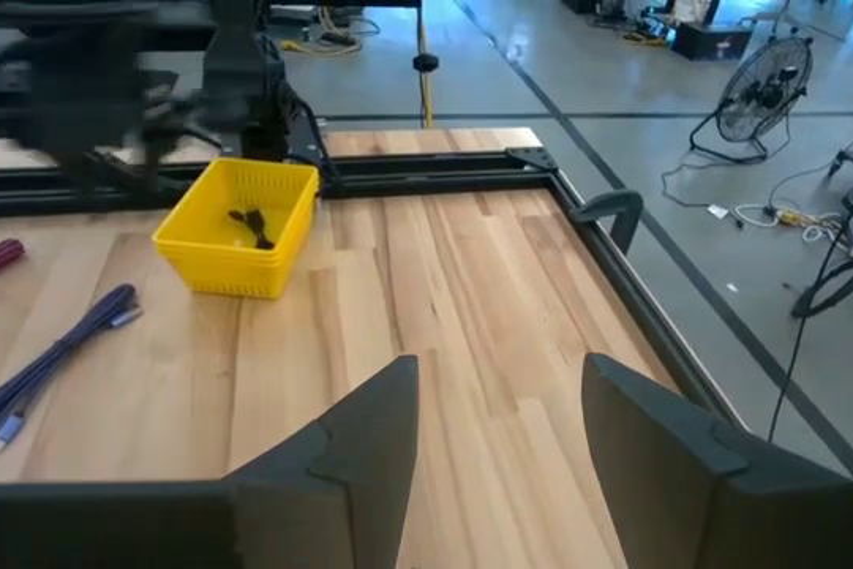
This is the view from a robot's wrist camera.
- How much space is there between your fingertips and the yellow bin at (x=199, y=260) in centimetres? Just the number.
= 42.8
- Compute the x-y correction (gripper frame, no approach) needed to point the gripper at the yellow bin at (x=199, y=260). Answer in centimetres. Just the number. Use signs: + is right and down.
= [-24.4, 8.3]
